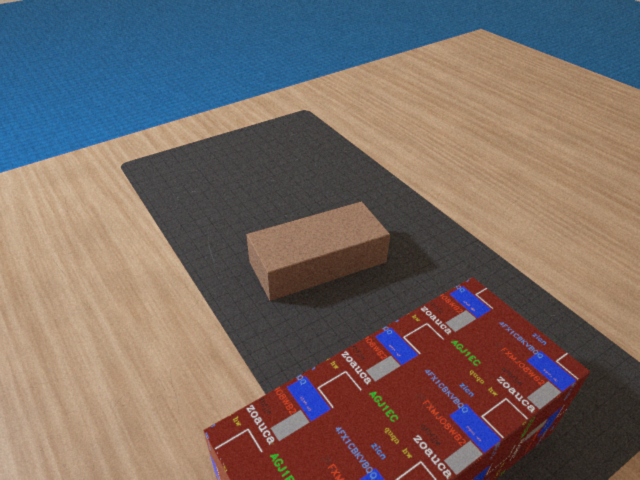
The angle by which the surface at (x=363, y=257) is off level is 90°.
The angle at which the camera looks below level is 42°.
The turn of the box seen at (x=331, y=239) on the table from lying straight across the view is 25°.
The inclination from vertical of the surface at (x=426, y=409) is 90°.
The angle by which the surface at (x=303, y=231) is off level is 0°.
